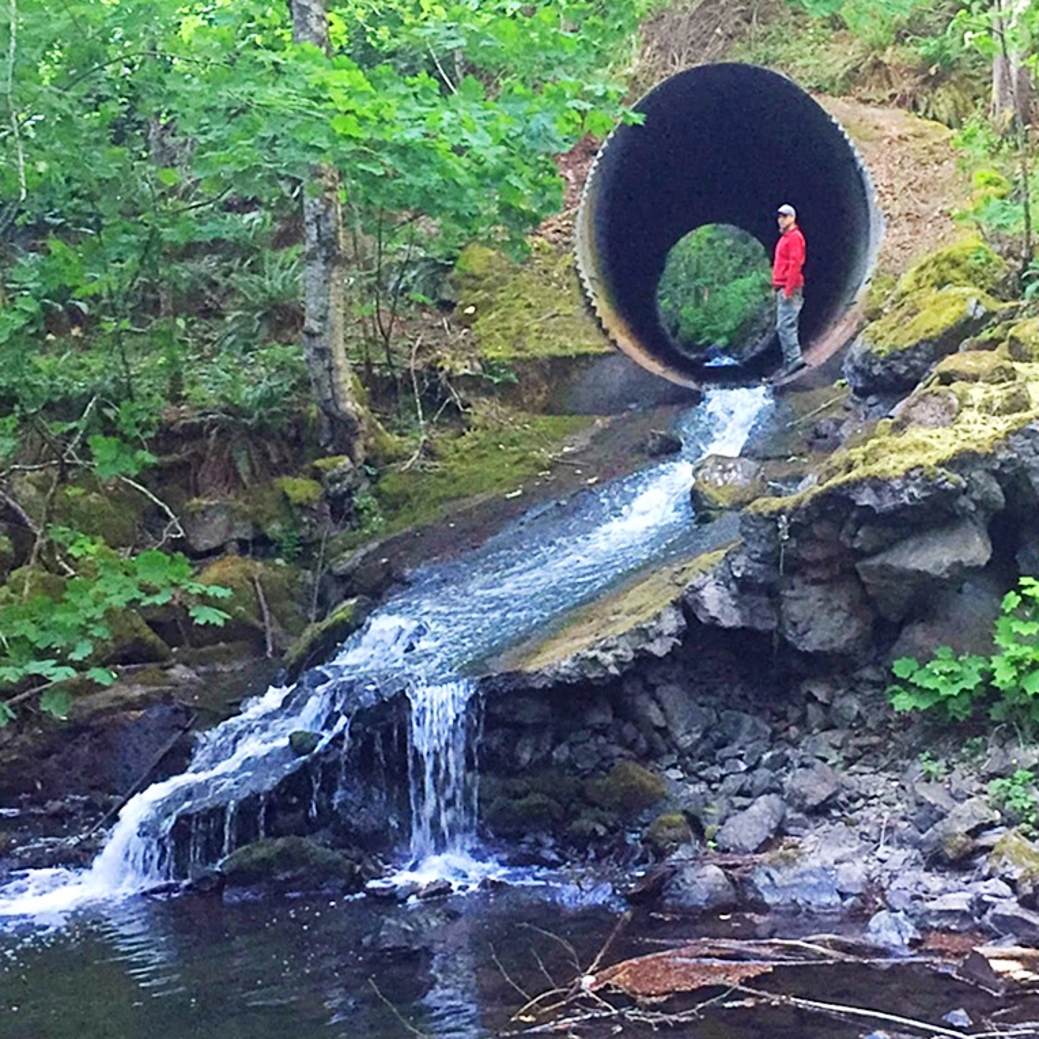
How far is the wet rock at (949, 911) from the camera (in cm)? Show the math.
Edge pixels: (915, 912), (975, 912)
Real size ≈ 26.2 cm
Size in pixels = 975 - 915 = 60 px
Focal length ≈ 1230 px
Distance = focal length × real size / size in pixels = 1230 × 26.2 / 60 = 537.1 cm
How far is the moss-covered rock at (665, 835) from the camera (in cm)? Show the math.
Edge pixels: (644, 844), (690, 823)
Real size ≈ 26.0 cm
Size in pixels = √((690 - 644)² + (844 - 823)²) = 51 px
Distance = focal length × real size / size in pixels = 1230 × 26.0 / 51 = 627.1 cm
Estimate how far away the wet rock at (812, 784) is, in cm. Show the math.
Edge pixels: (830, 767), (793, 808)
Real size ≈ 29.7 cm
Size in pixels = √((830 - 793)² + (808 - 767)²) = 55 px
Distance = focal length × real size / size in pixels = 1230 × 29.7 / 55 = 664.2 cm
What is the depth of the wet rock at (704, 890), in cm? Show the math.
Edge pixels: (661, 893), (736, 891)
Real size ≈ 35.2 cm
Size in pixels = √((736 - 661)² + (893 - 891)²) = 75 px
Distance = focal length × real size / size in pixels = 1230 × 35.2 / 75 = 577.3 cm
